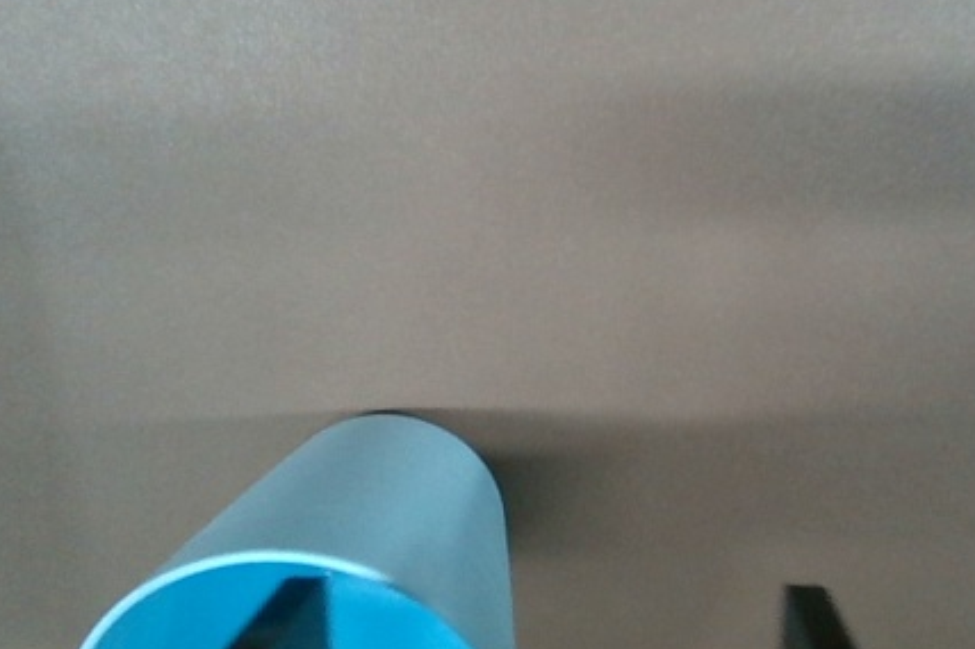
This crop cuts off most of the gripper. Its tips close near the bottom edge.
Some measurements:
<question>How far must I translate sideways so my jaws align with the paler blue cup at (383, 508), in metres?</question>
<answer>My estimate is 0.032 m left.</answer>
